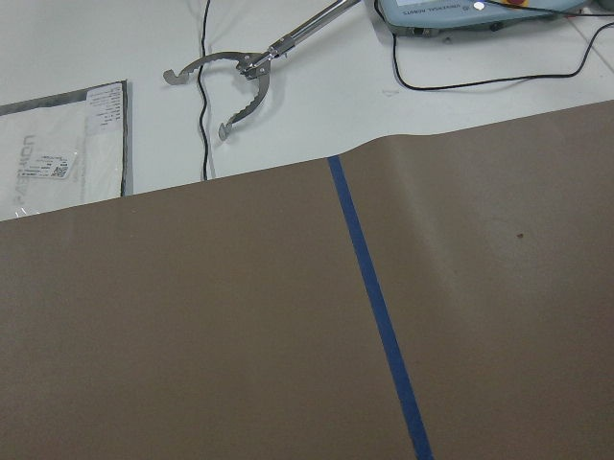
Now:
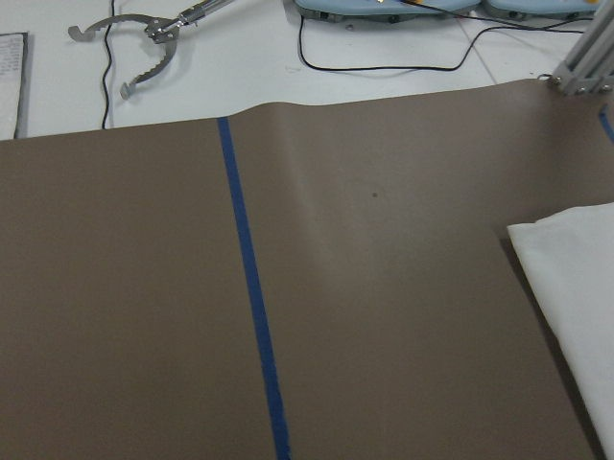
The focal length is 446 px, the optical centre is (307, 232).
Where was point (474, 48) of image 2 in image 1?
[593, 48]
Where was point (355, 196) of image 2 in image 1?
[494, 238]
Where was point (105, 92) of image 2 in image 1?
[202, 134]
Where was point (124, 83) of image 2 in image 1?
[221, 124]
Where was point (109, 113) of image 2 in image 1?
[209, 156]
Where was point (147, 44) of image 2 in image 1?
[239, 81]
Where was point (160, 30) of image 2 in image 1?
[252, 65]
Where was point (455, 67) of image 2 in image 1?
[574, 72]
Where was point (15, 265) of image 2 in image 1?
[138, 333]
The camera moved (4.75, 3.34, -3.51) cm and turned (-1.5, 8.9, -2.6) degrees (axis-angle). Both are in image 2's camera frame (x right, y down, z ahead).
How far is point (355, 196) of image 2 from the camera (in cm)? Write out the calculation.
Same point in image 1: (494, 238)
Lens distortion: small
Corrected for the turn = (494, 238) rotated by (1.5, -8.9, 2.6) degrees = (417, 233)
Disparity in x = 417 - 355 = 62 px
Pixels from centre = 417 - 307 = 110 px
Depth = (focal length * move right - pixels from centre * move ahead) / disparity = (446 * 4.75 - 110 * (-3.51)) / 62 = (2118.5 - (-386.1)) / 62 = 2504.6 / 62 = 40.4 cm
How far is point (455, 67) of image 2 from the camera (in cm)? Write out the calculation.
Same point in image 1: (574, 72)
Lens distortion: small
Corrected for the turn = (574, 72) rotated by (1.5, -8.9, 2.6) degrees = (496, 81)
Disparity in x = 496 - 455 = 41 px
Pixels from centre = 496 - 307 = 189 px
Depth = (focal length * move right - pixels from centre * move ahead) / disparity = (446 * 4.75 - 189 * (-3.51)) / 41 = (2118.5 - (-663.39)) / 41 = 2781.89 / 41 = 67.9 cm
